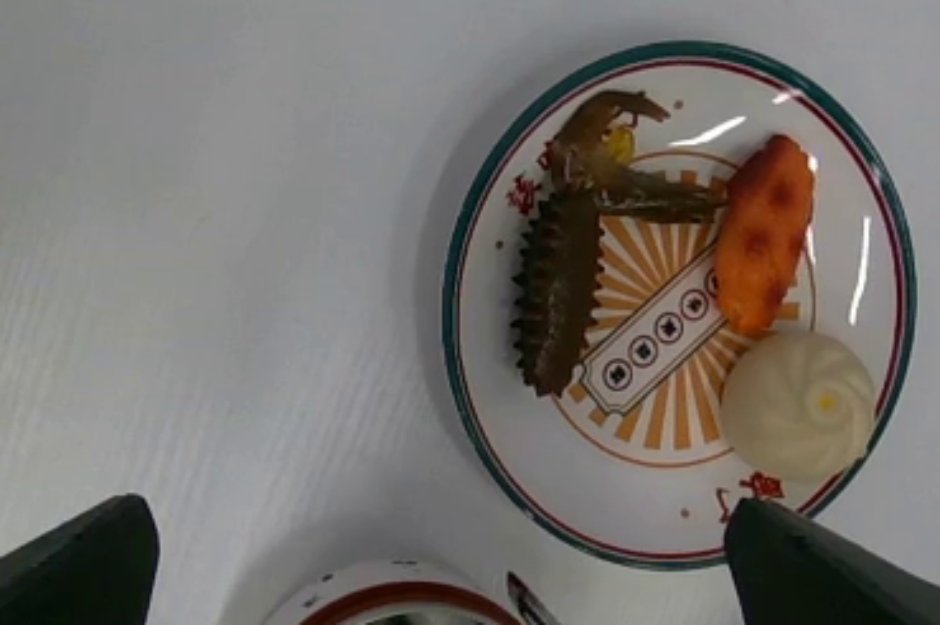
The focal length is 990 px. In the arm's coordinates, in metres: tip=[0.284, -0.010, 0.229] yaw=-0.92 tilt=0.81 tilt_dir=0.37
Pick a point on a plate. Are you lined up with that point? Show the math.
Plate: pixel (618, 463)
Going straight down, the gripper lands at: (286, 396)
Offset right in the picture ≈ 0.129 m
Offset up in the picture ≈ -0.028 m
Picture right, in the arm's axes = (cos(yaw), sin(yaw)) = (cos(-0.92), sin(-0.92)) = (0.606, -0.796)
Picture up, in the arm's axes = (-sin(yaw), cos(yaw)) = (0.796, 0.606)
Move = offset right · picture right + offset up · picture up = 0.129 · (0.606, -0.796) + (-0.028) · (0.796, 0.606) = (0.056, -0.120) m
New position = tip + move = (0.284, -0.010) + (0.056, -0.120) = (0.340, -0.130) m
Distance to move = √(0.056² + (-0.120)²) = 0.132 m
Lined up (within 0.02 m)? 0.132 ≥ 0.02, so no
